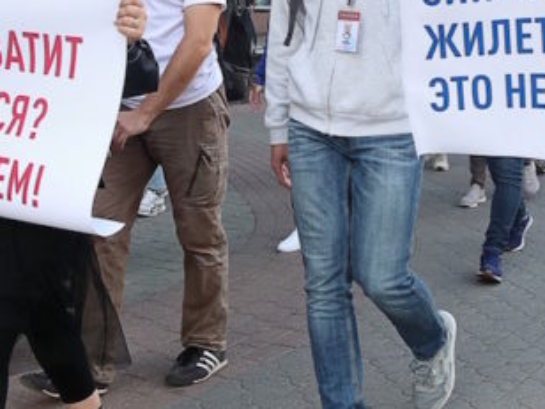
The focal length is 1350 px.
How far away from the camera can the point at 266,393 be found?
5072mm

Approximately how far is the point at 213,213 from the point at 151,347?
2.82 ft

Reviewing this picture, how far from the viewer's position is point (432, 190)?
407 inches

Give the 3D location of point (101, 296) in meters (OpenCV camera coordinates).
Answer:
(-0.52, 0.28, 4.07)

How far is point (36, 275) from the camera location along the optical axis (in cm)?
368

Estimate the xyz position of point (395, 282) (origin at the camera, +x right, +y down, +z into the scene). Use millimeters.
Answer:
(371, 236, 4184)

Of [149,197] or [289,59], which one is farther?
[149,197]

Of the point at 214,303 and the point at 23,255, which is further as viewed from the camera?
the point at 214,303

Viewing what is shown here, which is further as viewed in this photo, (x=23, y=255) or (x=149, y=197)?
(x=149, y=197)

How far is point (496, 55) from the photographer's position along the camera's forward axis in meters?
4.00

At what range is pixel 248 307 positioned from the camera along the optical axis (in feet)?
21.4

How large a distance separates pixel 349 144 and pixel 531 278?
11.0 feet

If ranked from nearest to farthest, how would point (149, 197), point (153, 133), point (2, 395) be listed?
point (2, 395) → point (153, 133) → point (149, 197)

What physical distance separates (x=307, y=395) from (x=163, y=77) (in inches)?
51.0

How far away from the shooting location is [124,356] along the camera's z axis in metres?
4.24

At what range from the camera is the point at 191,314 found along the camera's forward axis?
527 centimetres

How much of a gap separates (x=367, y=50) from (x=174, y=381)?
1.65 m

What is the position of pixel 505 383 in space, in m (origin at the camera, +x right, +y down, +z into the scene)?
(0.88, 0.68, 5.28)

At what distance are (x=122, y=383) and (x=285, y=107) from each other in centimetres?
148

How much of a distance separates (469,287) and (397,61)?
3.08 metres

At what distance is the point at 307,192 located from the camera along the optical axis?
419 centimetres

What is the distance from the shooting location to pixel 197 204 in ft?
16.9

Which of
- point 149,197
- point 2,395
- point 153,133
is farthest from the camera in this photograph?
point 149,197
